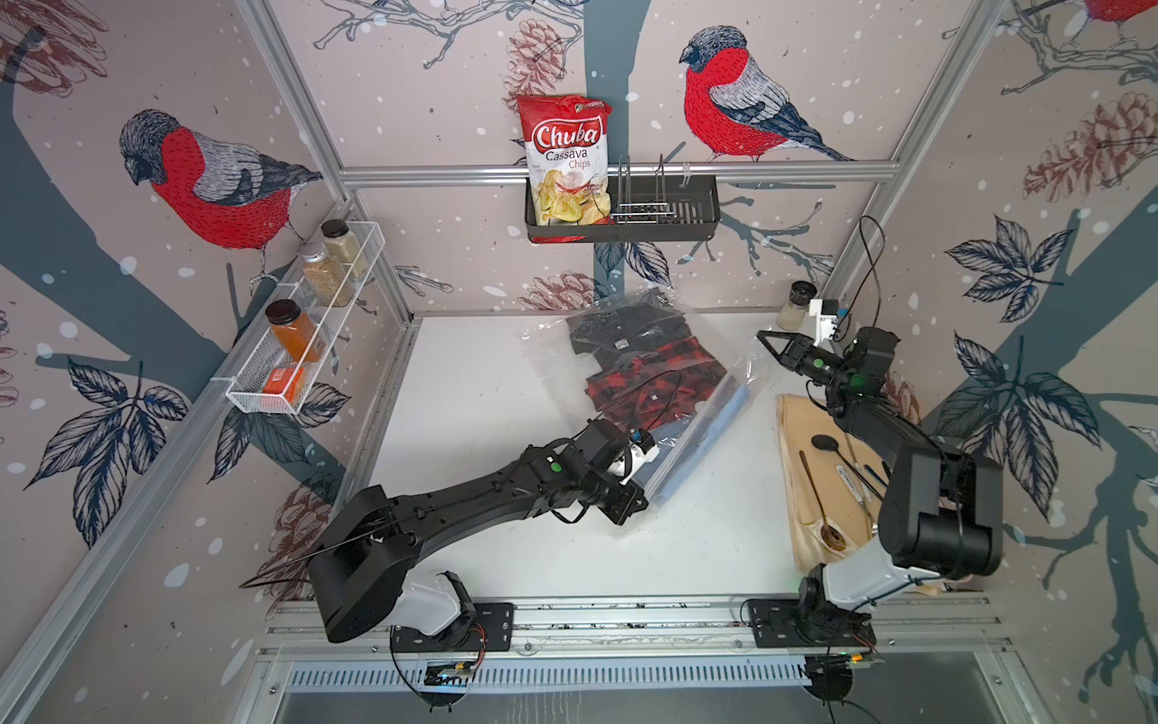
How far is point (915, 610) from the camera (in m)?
0.78
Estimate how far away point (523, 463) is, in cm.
57.9
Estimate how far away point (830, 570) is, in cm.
64.9
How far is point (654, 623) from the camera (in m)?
0.76
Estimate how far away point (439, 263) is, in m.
1.17
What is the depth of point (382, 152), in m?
0.93
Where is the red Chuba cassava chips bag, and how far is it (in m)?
(566, 138), 0.830 m
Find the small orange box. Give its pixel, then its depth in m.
(280, 381), 0.679 m
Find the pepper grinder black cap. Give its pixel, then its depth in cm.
(801, 293), 112.3 cm
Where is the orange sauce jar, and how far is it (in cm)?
(291, 326), 67.2 cm
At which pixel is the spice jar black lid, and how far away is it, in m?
(333, 228), 0.815 m
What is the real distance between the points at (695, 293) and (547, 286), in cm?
41.8
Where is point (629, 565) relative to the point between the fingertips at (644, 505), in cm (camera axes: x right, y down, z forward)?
-2.3, 12.7, 4.4
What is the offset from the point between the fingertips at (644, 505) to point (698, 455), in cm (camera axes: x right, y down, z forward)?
10.8, -7.8, 5.0
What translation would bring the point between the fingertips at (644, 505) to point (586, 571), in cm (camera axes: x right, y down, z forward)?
-10.4, 13.5, 3.4
